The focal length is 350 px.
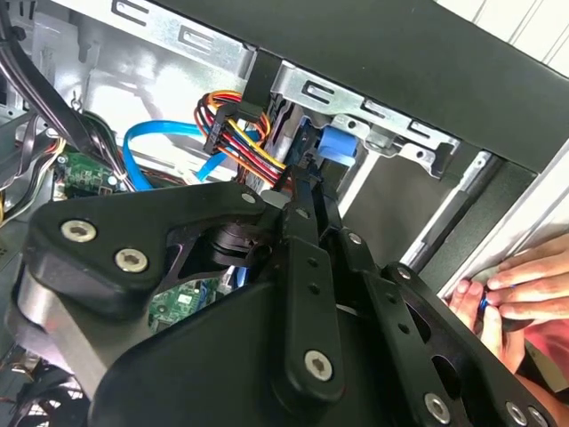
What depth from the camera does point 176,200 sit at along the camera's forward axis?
93 millimetres

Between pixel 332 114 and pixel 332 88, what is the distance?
1.0 cm

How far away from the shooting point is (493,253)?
0.41 metres

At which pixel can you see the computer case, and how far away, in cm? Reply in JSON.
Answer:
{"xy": [400, 54], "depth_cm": 12.3}

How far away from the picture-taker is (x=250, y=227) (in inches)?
4.41

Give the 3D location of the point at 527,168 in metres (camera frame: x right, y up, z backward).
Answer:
(0.105, 0.018, -0.149)

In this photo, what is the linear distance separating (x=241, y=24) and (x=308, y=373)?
0.11 m

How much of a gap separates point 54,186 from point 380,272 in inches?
11.70

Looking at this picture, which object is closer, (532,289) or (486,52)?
(486,52)

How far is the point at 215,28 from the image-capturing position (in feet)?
0.39

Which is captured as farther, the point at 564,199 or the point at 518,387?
the point at 564,199

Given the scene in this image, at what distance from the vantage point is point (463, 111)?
13.5cm

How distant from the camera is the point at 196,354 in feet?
0.21

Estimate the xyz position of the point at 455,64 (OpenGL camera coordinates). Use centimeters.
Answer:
(6.2, 5.3, -12.6)

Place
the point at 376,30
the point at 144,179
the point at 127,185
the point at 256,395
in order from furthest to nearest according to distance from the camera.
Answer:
the point at 127,185
the point at 144,179
the point at 376,30
the point at 256,395

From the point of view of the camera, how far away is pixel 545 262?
0.37 meters

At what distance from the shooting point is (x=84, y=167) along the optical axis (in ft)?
0.98

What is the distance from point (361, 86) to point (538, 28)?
258mm
